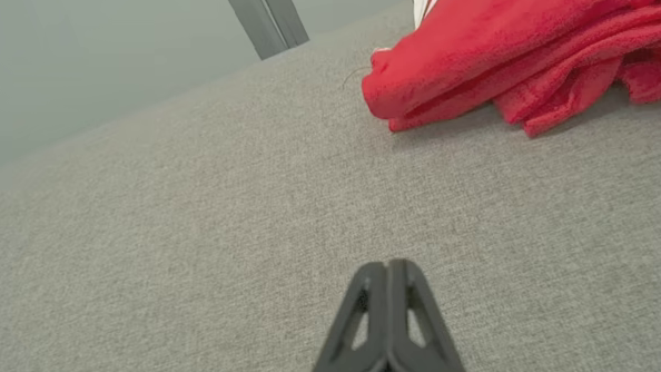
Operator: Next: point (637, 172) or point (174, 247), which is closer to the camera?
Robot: Point (637, 172)
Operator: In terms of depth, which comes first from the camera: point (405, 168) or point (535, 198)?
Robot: Point (535, 198)
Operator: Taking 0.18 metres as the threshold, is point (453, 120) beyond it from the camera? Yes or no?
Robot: Yes
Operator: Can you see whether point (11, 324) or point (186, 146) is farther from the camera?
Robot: Point (186, 146)
